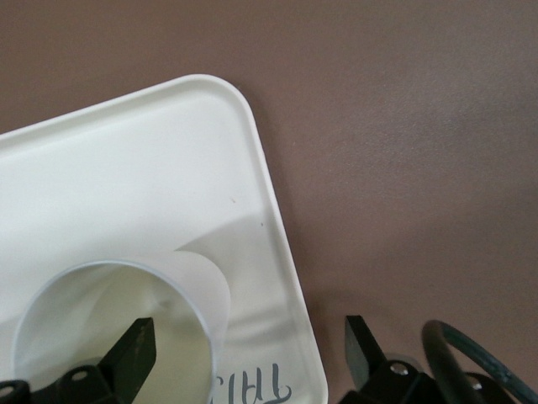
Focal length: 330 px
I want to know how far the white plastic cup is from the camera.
about 15.0 centimeters

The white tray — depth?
about 19.8 centimeters

